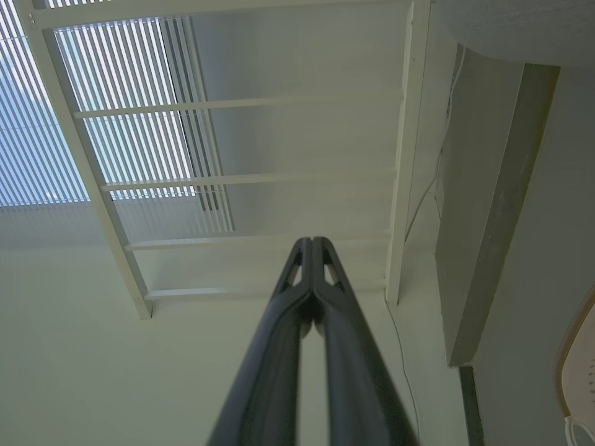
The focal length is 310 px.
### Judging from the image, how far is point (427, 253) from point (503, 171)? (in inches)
Roughly 18.5 in in a straight line.

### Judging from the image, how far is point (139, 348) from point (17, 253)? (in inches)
Roughly 26.9 in in a straight line.

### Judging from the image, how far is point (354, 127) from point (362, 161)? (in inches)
Roughly 4.7 in in a straight line.

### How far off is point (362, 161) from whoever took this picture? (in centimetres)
About 100.1 cm from the camera.

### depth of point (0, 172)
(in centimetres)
Maybe 116.0 cm.

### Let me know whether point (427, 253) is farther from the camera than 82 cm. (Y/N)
Y

